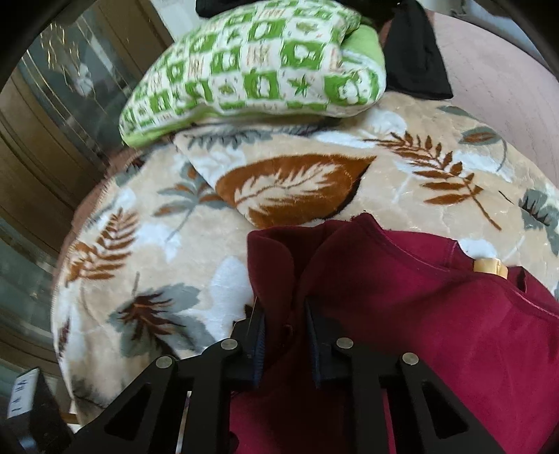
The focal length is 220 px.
Q1. So how far away from us is pixel 353,73 in this picture in inches? Round it.
A1. Approx. 6 inches.

Q2. Work out how far pixel 364,350 is from the camera's viewpoint. (Unit: inches) Round it.
A2. Approx. 3 inches.

Q3. Estimate depth: pixel 148,137. (Unit: inches) Round it.
A3. Approx. 13 inches.

Q4. How far back from the lens is pixel 230,82 in inches? Round it.
A4. Approx. 8 inches.

